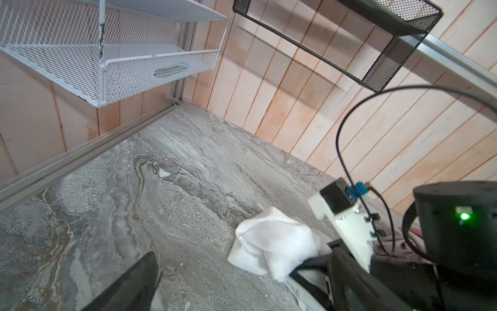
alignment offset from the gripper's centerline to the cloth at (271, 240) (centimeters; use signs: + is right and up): (+4, -10)
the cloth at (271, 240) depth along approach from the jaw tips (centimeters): 10
